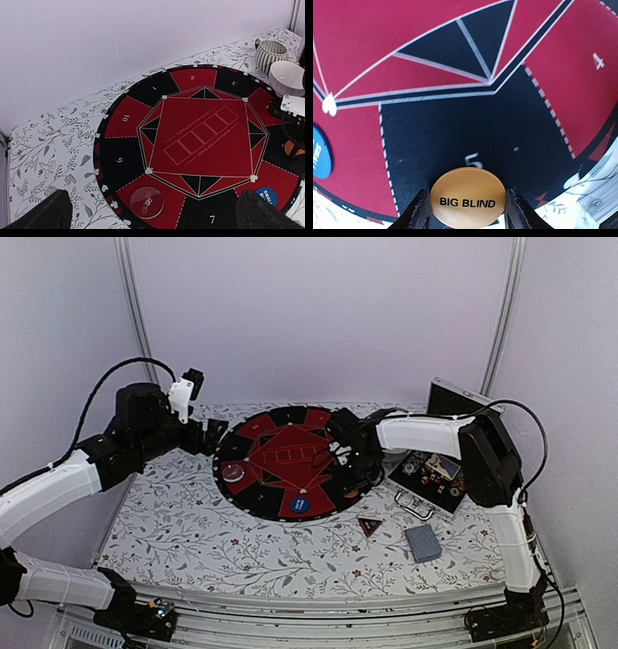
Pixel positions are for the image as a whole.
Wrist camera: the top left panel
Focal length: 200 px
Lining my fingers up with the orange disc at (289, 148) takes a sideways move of 28.4 cm right.
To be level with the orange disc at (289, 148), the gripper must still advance 21.8 cm.
